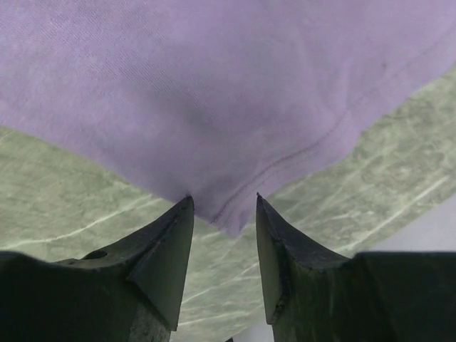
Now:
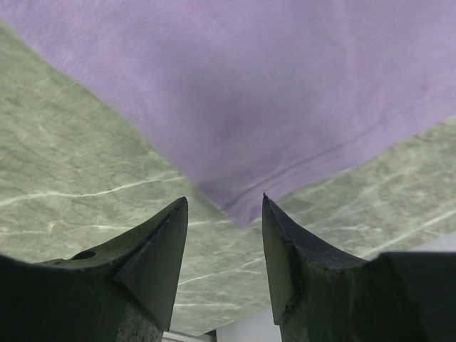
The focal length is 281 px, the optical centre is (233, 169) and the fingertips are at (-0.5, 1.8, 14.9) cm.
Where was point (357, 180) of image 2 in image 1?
[336, 169]
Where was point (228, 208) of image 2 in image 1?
[215, 220]
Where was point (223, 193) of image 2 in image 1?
[207, 206]
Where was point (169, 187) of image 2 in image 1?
[144, 212]
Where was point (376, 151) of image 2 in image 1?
[353, 139]
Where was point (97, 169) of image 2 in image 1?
[64, 210]
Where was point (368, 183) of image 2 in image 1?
[348, 170]
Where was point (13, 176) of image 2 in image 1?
out of view
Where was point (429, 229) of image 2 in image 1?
[421, 202]
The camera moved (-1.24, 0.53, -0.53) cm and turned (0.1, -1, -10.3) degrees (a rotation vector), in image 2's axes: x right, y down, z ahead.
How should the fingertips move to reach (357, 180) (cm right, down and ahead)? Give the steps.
In image 1: (336, 169)
Lens distortion: small
Corrected for the turn = (336, 169) rotated by (-0.1, 1, 10.3) degrees = (340, 188)
Disparity in x = 340 - 357 = -17 px
Pixels from centre = 340 - 233 = 107 px
Depth = (focal length * move right - pixels from centre * move ahead) / disparity = (281 * (-1.24) - 107 * (-0.53)) / (-17) = (-348.44 - (-56.71)) / (-17) = -291.73 / (-17) = 17.2 cm
Right of the camera = (x - centre x) * depth / focal length = (357 - 233) * 17.2 / 281 = 7.6 cm
Down from the camera = (y - centre y) * depth / focal length = (180 - 169) * 17.2 / 281 = 0.7 cm
From the fingertips = (right, down, depth) - fingertips = (7.6, 0.7, 17.2) - (-0.5, 1.8, 14.9) = (8.1, -1.1, 2.3) cm
Would closing now pinch that exact spot? no
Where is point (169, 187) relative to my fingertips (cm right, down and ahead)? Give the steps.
In image 1: (144, 212)
Lens distortion: small
Corrected for the turn = (144, 212) rotated by (-0.1, 1, 10.3) degrees = (143, 196)
Disparity in x = 143 - 169 = -26 px
Pixels from centre = 143 - 233 = -90 px
Depth = (focal length * move right - pixels from centre * move ahead) / disparity = (281 * (-1.24) - (-90) * (-0.53)) / (-26) = (-348.44 - 47.7) / (-26) = -396.14 / (-26) = 15.2 cm
Right of the camera = (x - centre x) * depth / focal length = (169 - 233) * 15.2 / 281 = -3.5 cm
Down from the camera = (y - centre y) * depth / focal length = (187 - 169) * 15.2 / 281 = 1.0 cm
From the fingertips = (right, down, depth) - fingertips = (-3.5, 1.0, 15.2) - (-0.5, 1.8, 14.9) = (-3.0, -0.8, 0.3) cm
Would closing now pinch that exact spot? maybe
